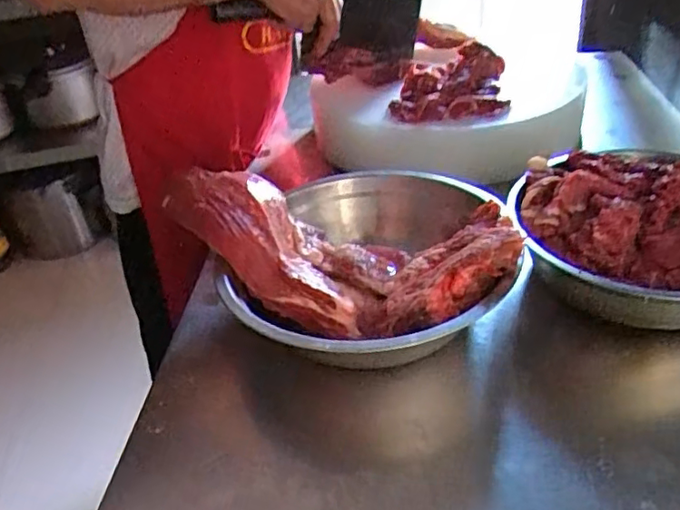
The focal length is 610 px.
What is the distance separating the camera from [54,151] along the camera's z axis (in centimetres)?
218.0

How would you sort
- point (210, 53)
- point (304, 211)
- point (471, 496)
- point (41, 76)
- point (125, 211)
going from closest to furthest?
point (471, 496) → point (304, 211) → point (210, 53) → point (125, 211) → point (41, 76)

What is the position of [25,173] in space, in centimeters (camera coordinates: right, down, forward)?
(-117.1, -30.3, 226.5)

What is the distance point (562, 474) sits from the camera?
415 millimetres

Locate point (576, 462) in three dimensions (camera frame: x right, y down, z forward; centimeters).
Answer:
(16.4, 14.4, 42.1)

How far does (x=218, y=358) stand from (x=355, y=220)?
0.21 metres

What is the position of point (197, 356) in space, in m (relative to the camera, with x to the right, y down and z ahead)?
(-0.130, 0.092, 0.553)

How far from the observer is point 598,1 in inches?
42.11

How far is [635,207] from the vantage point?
0.54 metres

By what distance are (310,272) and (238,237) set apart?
0.07 m

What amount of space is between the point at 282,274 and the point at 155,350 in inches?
19.83

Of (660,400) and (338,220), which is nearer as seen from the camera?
(660,400)

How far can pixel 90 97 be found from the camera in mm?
2102

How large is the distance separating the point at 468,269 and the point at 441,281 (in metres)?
0.02

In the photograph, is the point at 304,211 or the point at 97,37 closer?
the point at 304,211

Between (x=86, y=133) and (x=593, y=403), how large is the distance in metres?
2.04

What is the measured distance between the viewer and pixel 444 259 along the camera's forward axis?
512mm

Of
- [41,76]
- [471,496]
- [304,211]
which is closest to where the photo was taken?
[471,496]

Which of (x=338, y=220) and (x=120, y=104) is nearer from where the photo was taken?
(x=338, y=220)

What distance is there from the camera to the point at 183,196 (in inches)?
23.04

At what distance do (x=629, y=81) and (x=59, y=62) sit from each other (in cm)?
180.0

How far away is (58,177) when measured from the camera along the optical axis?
2.23 meters

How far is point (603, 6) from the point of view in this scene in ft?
3.54
